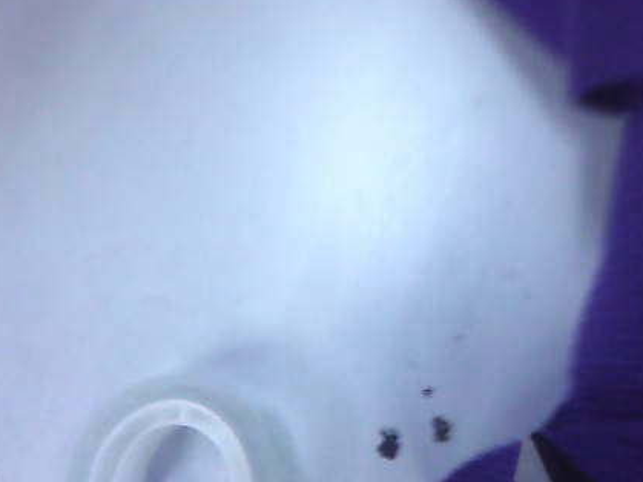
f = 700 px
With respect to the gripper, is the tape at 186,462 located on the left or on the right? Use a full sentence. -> With the gripper as reference, the tape at 186,462 sits to the left.
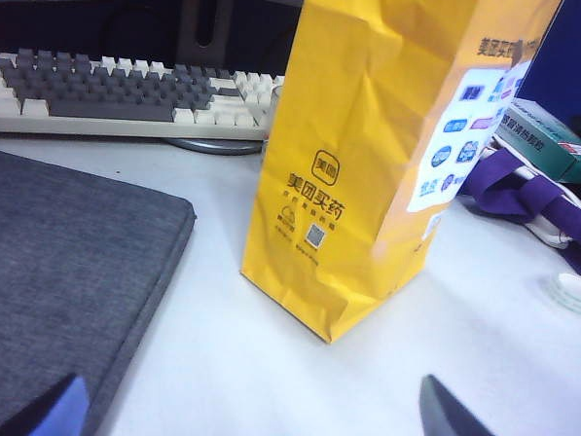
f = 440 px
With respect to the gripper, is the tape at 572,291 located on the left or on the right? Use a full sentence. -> With the gripper as reference, the tape at 572,291 sits to the right.
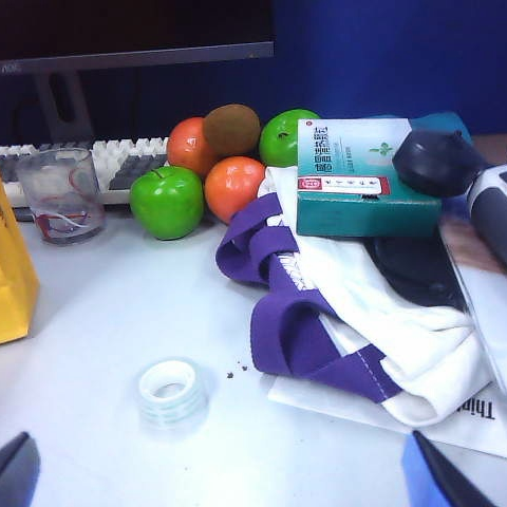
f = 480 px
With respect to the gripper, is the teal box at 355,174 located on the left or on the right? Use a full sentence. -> With the gripper as reference, the teal box at 355,174 sits to the right.
